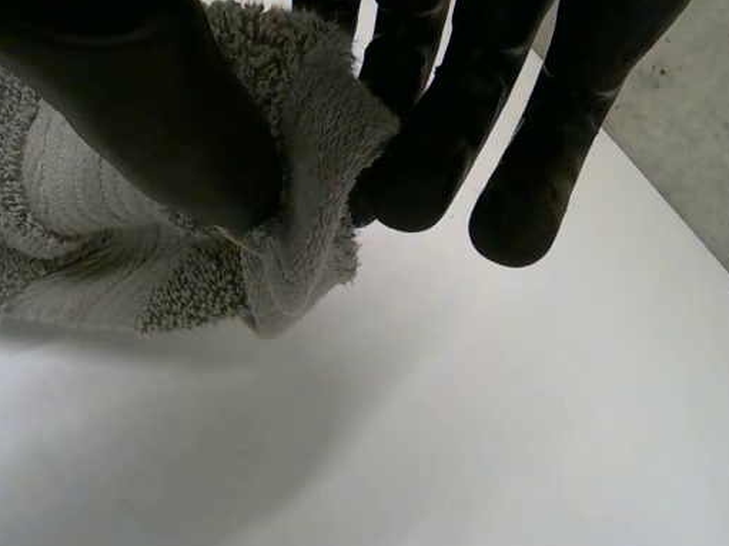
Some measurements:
Which is at a greater distance from the camera, point 465,368 or point 62,431?

Point 465,368

Guess how far point 635,304 is from the lens. In cm, please.

43.8 centimetres

In this image, which is closer: point 711,147 or point 343,352?

Point 343,352

How much farther away does point 575,310 sit than point 307,545? In cm, please.

17.9 centimetres

